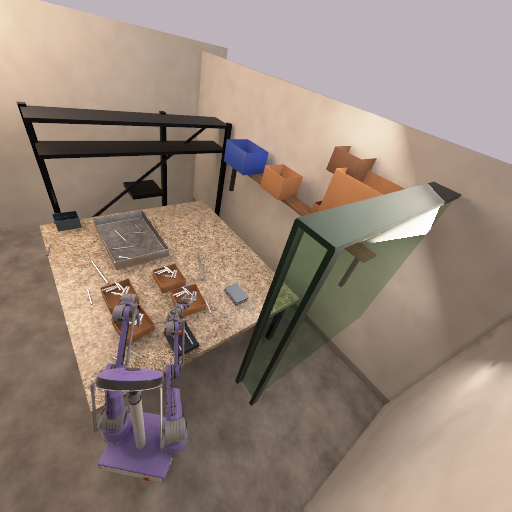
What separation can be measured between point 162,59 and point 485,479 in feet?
16.127

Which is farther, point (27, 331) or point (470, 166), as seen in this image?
point (27, 331)

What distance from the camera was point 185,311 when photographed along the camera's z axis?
2.227m

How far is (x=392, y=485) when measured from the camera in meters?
1.206

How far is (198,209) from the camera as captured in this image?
3677mm

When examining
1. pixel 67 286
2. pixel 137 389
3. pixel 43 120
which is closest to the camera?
pixel 137 389

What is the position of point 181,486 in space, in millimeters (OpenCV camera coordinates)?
(-610, 1889, 2051)

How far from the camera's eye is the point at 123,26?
3.125 metres

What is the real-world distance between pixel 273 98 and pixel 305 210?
4.713 feet

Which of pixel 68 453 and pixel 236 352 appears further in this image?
pixel 236 352

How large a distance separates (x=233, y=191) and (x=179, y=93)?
1.736 m

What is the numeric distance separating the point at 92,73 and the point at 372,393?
5.320 meters

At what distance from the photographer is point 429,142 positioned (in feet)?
6.364

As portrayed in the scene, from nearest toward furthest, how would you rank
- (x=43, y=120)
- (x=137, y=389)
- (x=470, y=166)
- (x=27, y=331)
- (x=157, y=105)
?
(x=137, y=389) < (x=470, y=166) < (x=43, y=120) < (x=27, y=331) < (x=157, y=105)

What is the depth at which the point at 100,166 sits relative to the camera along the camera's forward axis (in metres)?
3.928

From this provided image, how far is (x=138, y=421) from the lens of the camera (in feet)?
4.049

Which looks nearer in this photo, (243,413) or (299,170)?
(243,413)

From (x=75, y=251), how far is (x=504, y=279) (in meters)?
3.745

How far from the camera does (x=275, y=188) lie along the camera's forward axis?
109.98 inches

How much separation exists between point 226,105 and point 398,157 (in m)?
2.662

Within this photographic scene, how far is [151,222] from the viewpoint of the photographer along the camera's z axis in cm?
320.8

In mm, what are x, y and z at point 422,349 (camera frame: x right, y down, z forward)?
(1606, 902, 2414)

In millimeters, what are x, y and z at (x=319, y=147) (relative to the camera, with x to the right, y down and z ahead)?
(683, -1167, 2691)
